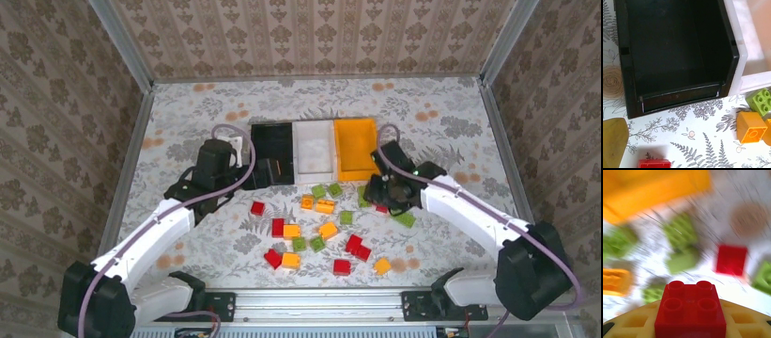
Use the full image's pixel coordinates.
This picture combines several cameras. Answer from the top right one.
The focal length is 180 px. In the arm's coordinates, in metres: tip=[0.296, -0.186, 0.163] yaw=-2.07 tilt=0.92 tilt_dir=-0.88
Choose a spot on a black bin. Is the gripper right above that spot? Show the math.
Black bin: at (621, 41)
Spot straight below the gripper: (663, 129)
Error right in the picture ≈ -0.057 m
Error up in the picture ≈ 0.070 m
Picture right, in the arm's axes = (cos(yaw), sin(yaw)) = (cos(-2.07), sin(-2.07)) = (-0.479, -0.878)
Picture up, in the arm's axes = (-sin(yaw), cos(yaw)) = (0.878, -0.479)
Move = error right × picture right + error up × picture up = -0.057 × (-0.479, -0.878) + 0.070 × (0.878, -0.479) = (0.089, 0.017) m
New position = tip + move = (0.296, -0.186) + (0.089, 0.017) = (0.385, -0.169) m
Distance to move = √(0.089² + 0.017²) = 0.091 m
Lined up (within 0.02 m)? 0.091 ≥ 0.02, so no
